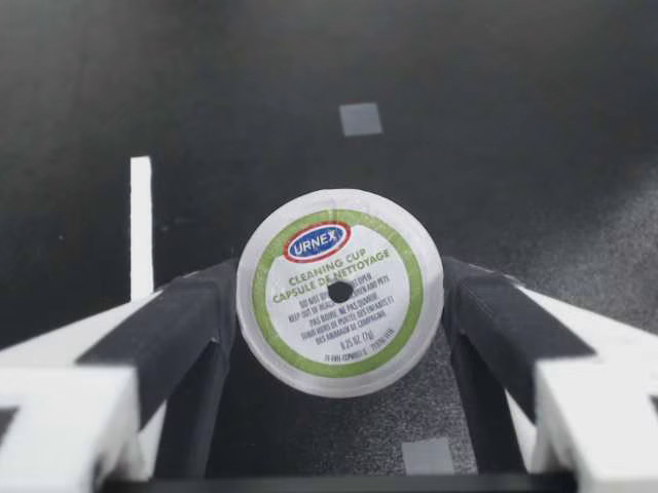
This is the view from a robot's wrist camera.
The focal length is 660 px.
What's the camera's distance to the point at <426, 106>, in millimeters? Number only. 312
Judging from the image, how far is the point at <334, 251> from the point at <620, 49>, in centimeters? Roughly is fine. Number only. 27
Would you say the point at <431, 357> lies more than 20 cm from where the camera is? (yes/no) yes
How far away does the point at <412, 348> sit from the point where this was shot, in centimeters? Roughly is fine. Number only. 12
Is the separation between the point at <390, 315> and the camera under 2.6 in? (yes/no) no
